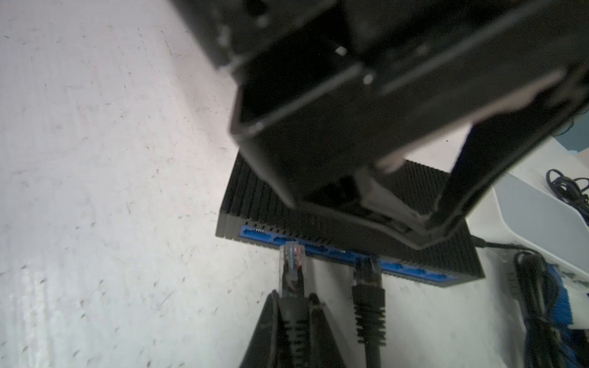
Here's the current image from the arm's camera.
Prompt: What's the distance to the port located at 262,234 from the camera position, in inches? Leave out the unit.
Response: 4.0

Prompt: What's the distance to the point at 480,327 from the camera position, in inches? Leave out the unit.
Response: 5.2

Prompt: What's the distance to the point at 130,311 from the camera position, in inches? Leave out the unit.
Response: 3.3

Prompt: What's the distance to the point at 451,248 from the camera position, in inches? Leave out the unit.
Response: 4.7

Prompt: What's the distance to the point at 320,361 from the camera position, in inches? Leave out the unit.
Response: 2.4

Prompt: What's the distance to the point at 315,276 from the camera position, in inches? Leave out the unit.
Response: 4.5

